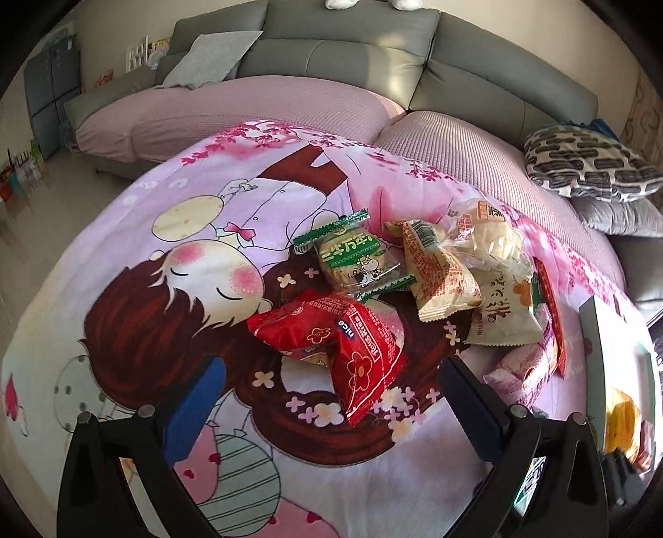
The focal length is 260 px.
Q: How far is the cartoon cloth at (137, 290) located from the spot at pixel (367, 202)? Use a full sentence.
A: The distance separating the cartoon cloth at (137, 290) and the spot at pixel (367, 202) is roughly 9 in.
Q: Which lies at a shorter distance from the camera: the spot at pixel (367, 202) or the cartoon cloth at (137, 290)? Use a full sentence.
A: Looking at the spot at pixel (367, 202) and the cartoon cloth at (137, 290), what sits nearer the lens is the cartoon cloth at (137, 290).
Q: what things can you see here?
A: snack packets, a cartoon cloth, a couch, cushions, an open box, gripper fingers
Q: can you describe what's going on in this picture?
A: a black gripper is held over a cartoon-print cloth with a pile of wrapped snacks on it, with a grey couch behind.
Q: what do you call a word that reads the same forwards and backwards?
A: it's called a palindrome.
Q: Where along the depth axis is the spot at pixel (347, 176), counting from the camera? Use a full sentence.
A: Relative to the camera, the spot at pixel (347, 176) sits at a depth of 11 in.
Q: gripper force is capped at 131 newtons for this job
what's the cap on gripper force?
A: 131 newtons
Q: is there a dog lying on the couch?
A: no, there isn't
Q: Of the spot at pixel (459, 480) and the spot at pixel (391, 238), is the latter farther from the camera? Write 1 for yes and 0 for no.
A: 1
